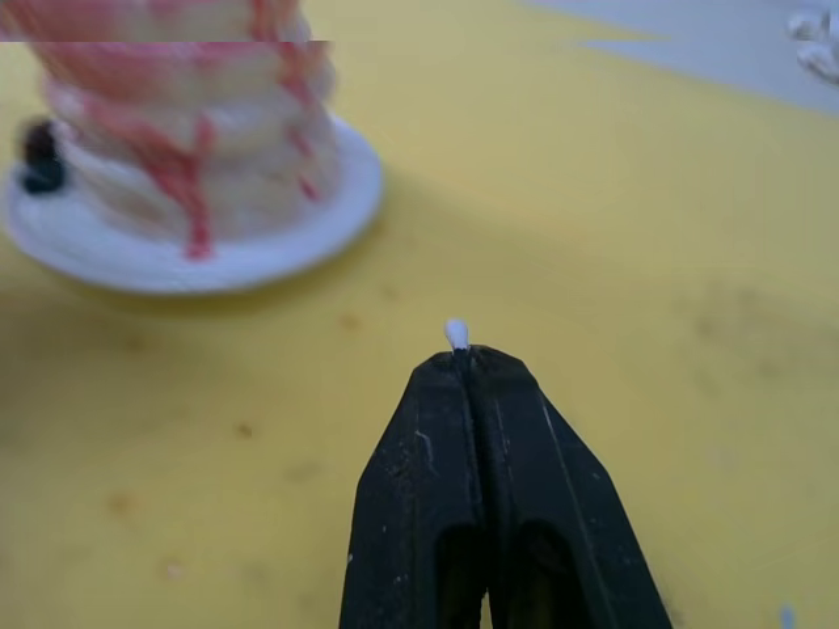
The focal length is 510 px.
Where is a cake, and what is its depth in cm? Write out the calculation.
Location: (197, 140)
Edges: (54, 129), (332, 129)
Apparent size = 332 - 54 = 278 px
Real size: about 7.7 cm
Depth = focal length * real size / apparent size = 510 * 7.7 / 278 = 14.1 cm
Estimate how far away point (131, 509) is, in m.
0.11
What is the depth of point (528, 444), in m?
0.07
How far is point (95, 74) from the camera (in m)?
0.12
